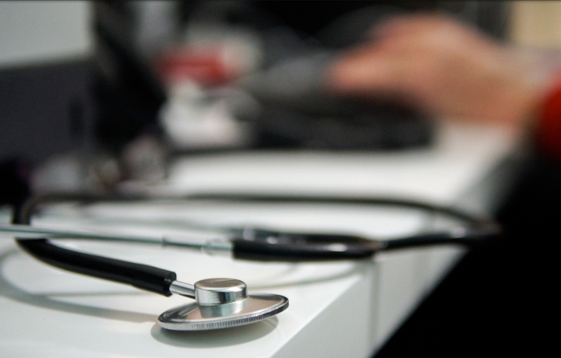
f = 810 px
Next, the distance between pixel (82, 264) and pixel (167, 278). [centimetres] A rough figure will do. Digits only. 4
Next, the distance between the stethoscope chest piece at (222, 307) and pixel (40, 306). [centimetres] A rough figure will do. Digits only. 8
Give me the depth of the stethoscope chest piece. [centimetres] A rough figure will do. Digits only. 28
